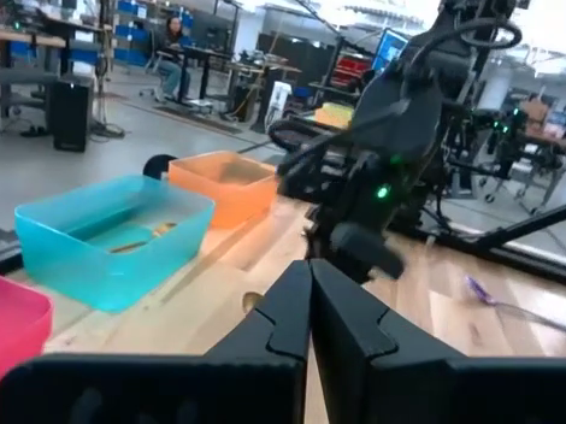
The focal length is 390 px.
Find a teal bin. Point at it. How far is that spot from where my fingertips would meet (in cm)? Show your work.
Where the fingertips would meet: at (313, 279), depth ≈ 11.0 cm
Teal bin: at (110, 236), depth ≈ 47.0 cm
Ahead = object depth - fingertip depth = 47.0 - 11.0 = 36.0 cm
Right of the fingertips ≈ -21.1 cm
Down from the fingertips ≈ 1.2 cm
Total distance = √(ahead² + right² + down²) = √(36.0² + (-21.1)² + 1.2²) = 41.7 cm
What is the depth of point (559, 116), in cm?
430.7
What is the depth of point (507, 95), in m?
4.385
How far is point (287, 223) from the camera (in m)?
0.654
